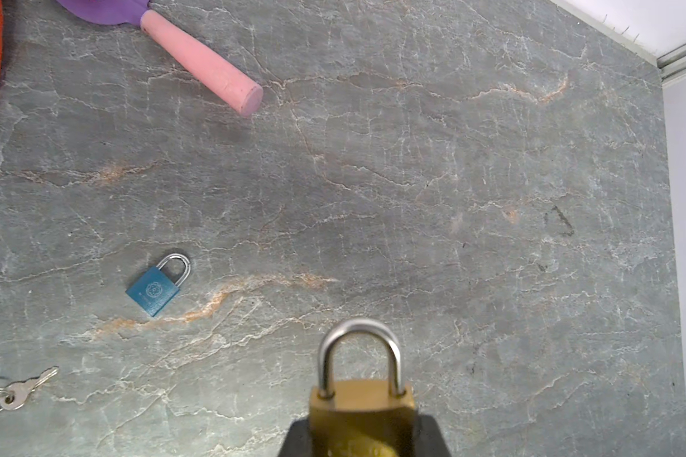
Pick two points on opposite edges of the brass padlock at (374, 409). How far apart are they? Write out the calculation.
Physical span ~ 2.4 cm
Edges: (310, 409), (415, 409)
Span in the image = 415 - 310 = 105 px
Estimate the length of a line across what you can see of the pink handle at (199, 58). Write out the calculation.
Physical span ~ 10.7 cm
Edges: (143, 13), (258, 106)
Span in the image = sqrt((258 - 143)**2 + (106 - 13)**2) = 148 px
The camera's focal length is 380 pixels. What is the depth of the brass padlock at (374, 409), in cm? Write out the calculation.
Distance = focal length * physical span / span in the image = 380 * 2.4 / 105 = 8.7 cm
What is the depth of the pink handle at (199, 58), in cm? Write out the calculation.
Distance = focal length * physical span / span in the image = 380 * 10.7 / 148 = 27.5 cm
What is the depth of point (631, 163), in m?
0.529
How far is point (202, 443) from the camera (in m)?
0.265
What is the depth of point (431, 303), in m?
0.359
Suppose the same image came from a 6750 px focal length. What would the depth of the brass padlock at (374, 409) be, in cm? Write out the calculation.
Distance = focal length * physical span / span in the image = 6750 * 2.4 / 105 = 154.3 cm
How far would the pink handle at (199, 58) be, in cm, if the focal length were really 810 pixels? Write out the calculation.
Distance = focal length * physical span / span in the image = 810 * 10.7 / 148 = 58.6 cm
